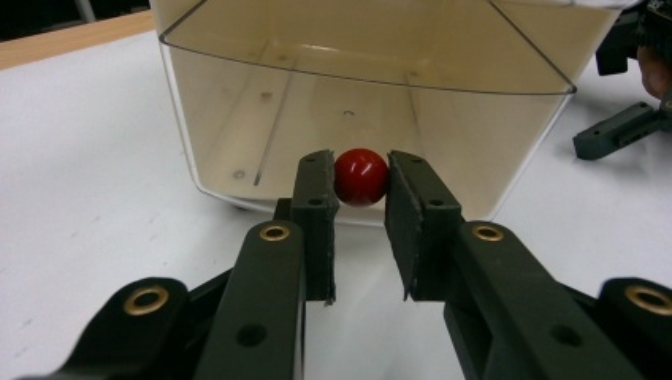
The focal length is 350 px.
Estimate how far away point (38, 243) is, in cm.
13.7
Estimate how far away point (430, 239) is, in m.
0.08
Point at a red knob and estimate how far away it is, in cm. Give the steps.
Location: (360, 176)
Opposite edges: (361, 149), (361, 205)
Apparent span = 205 − 149 = 56 px
Actual span ≈ 1.7 cm
Distance = focal length × actual span / apparent span = 350 × 1.7 / 56 = 10.6 cm
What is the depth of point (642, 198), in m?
0.20
